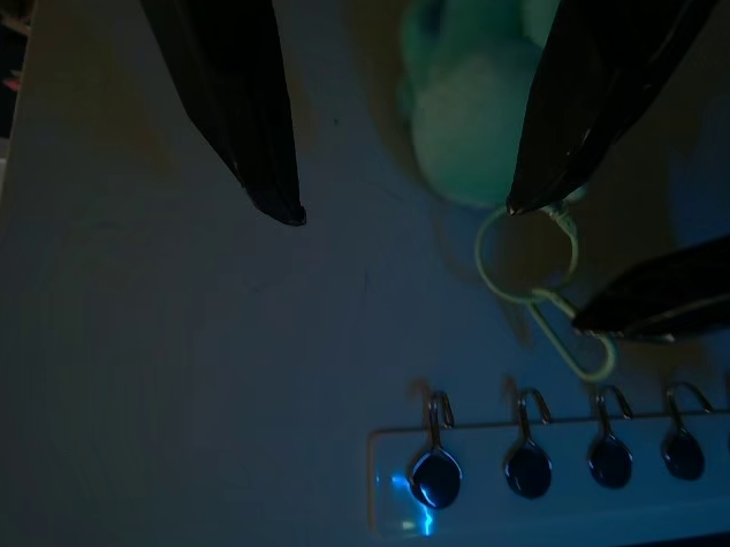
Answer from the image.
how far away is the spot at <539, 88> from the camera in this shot 9.4 cm
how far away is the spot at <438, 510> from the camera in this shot 18.6 cm
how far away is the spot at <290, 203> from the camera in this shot 10.0 cm
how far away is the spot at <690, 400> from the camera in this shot 19.6 cm
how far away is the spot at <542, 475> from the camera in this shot 19.0 cm
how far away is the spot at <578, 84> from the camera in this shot 7.8 cm
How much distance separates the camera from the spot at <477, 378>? 19.4 cm
